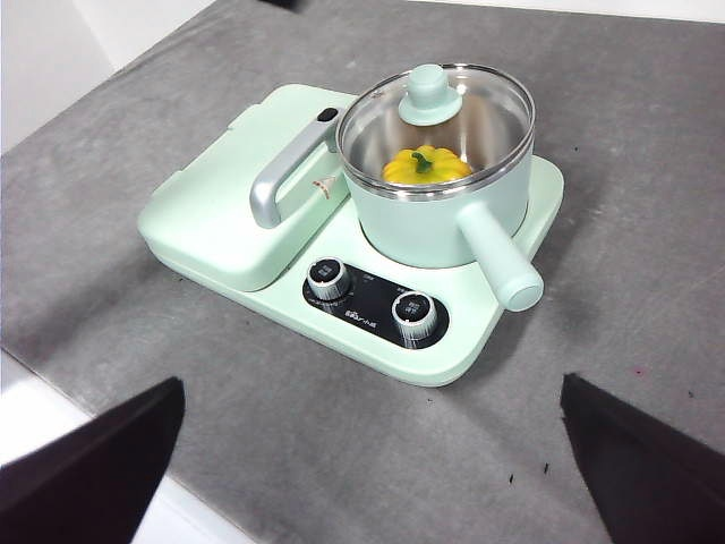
The pumpkin at <426, 166> sits 40.2 cm from the camera.
The z-distance from the camera to point <310, 37> is 85.3 cm.
The grey table at <634, 227> lies at a distance from the pumpkin at <426, 166> of about 22.6 cm.
Of the two, the grey table at <634, 227> and point <432, 203>, the farther is the grey table at <634, 227>.
From the camera's viewpoint, the closer of point <659, 322> and point <225, 143> is point <659, 322>.
By my estimate, point <78, 379> is 49.9 cm from the camera.
The distance between the lens and point <426, 34> is 78.6 cm.
